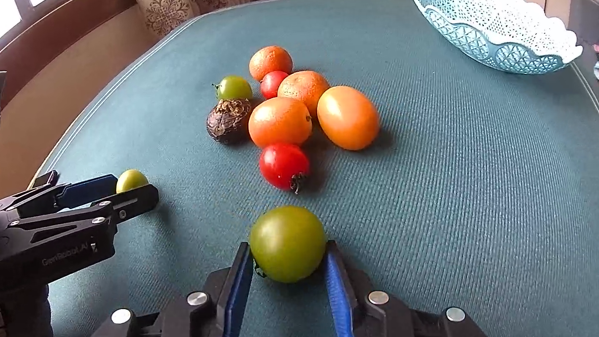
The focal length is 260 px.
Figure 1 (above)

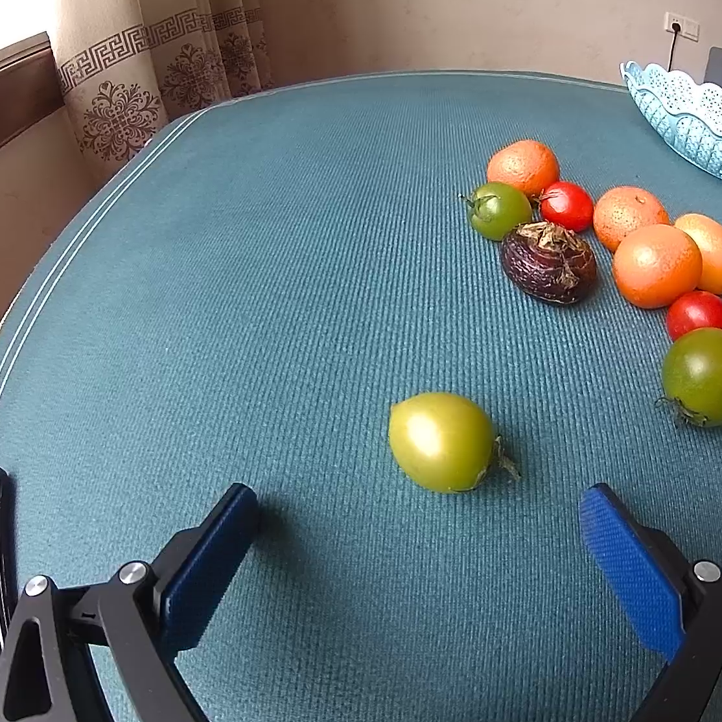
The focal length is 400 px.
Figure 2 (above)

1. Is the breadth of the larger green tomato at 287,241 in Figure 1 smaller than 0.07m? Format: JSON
{"value": true}
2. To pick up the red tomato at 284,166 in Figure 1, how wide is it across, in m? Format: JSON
{"value_m": 0.029}
